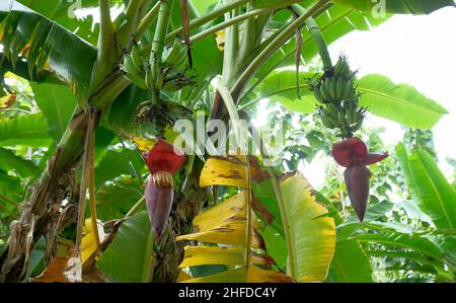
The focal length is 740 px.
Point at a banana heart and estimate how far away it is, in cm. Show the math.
Location: (356, 170)
Endpoints: (352, 138), (362, 221)
Size in pixels = √((362 − 352)² + (221 − 138)²) = 84 px
True size ≈ 28.8 cm
Depth = focal length × true size / size in pixels = 740 × 28.8 / 84 = 253.7 cm
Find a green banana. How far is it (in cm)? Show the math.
Location: (133, 72)
Endpoints: (124, 58), (144, 88)
Size in pixels = √((144 − 124)² + (88 − 58)²) = 36 px
True size ≈ 12.6 cm
Depth = focal length × true size / size in pixels = 740 × 12.6 / 36 = 259.0 cm
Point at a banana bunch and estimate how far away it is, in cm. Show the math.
Location: (339, 99)
Endpoints: (339, 58), (347, 137)
Size in pixels = √((347 − 339)² + (137 − 58)²) = 79 px
True size ≈ 28.5 cm
Depth = focal length × true size / size in pixels = 740 × 28.5 / 79 = 267.0 cm
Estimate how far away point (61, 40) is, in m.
2.86
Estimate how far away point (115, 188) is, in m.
3.94
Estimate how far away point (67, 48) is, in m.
2.86
